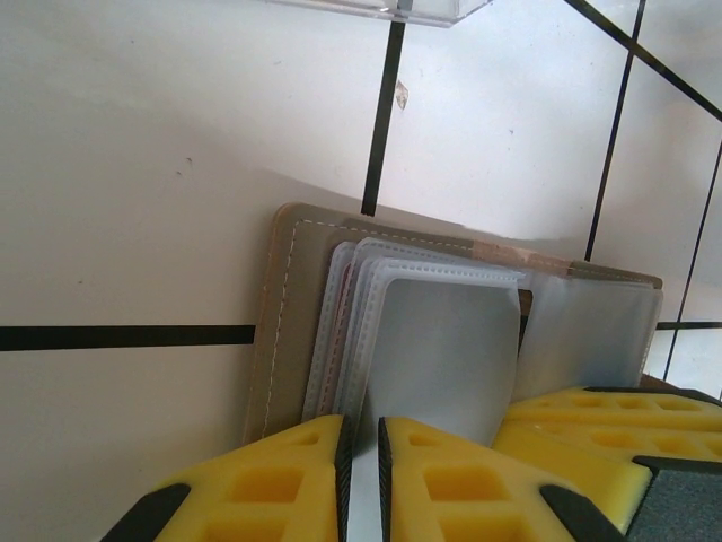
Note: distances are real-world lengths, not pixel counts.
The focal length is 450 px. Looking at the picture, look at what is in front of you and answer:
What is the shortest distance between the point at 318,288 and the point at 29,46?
0.059 metres

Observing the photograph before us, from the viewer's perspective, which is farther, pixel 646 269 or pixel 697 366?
pixel 697 366

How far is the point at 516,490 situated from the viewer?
2.45 inches

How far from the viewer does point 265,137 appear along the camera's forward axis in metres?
0.085

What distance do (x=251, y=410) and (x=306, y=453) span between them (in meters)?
0.020

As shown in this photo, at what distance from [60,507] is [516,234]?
12.6 centimetres

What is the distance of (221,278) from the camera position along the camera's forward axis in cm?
8.6

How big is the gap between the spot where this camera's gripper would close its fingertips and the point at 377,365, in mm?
15

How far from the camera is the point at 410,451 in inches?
2.90

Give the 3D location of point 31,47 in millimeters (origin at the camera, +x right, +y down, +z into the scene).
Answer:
(-47, -32, 64)

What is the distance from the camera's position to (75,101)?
6.7 centimetres

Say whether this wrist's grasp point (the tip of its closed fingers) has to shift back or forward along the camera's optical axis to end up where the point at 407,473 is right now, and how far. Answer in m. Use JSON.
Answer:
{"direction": "back", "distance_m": 0.027}

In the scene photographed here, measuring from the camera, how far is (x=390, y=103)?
0.100 meters

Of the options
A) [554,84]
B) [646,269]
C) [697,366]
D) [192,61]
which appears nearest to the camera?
[192,61]

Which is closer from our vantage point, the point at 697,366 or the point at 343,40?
the point at 343,40

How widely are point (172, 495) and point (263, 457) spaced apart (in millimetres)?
15

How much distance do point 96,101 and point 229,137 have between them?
0.070ft

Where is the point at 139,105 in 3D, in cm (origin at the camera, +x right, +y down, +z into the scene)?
(-3.6, -2.7, 7.2)

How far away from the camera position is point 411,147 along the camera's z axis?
0.347 feet

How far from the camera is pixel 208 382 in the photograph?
8.8cm

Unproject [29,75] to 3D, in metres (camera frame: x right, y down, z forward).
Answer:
(-0.048, -0.029, 0.064)

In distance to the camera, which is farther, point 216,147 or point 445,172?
point 445,172

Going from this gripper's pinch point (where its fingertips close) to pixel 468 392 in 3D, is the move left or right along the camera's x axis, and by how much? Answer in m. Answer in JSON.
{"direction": "right", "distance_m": 0.026}

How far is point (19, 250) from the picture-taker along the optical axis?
67 mm

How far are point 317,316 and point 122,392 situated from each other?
3.8 cm

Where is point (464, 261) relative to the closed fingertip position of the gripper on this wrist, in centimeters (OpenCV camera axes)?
(2.5, -3.7, 1.9)

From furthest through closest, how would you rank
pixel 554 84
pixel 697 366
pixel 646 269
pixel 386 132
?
pixel 697 366, pixel 646 269, pixel 554 84, pixel 386 132
